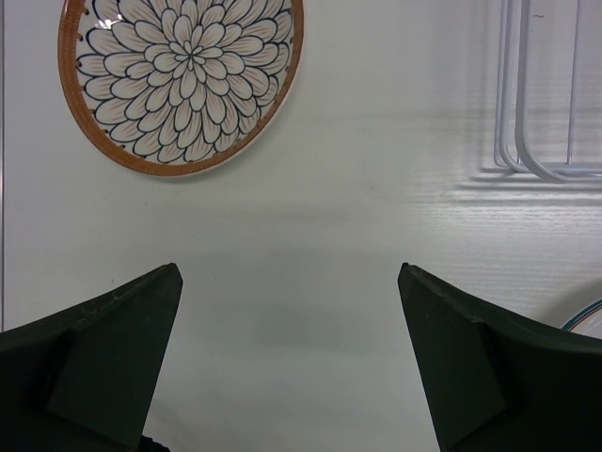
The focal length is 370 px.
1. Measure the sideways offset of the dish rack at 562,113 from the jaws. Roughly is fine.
That's 7 in right.
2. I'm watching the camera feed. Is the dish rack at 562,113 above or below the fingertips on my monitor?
In the camera image, the dish rack at 562,113 is above the fingertips.
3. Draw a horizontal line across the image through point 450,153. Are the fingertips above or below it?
In the image, the fingertips are below point 450,153.
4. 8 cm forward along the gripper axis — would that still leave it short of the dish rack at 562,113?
yes
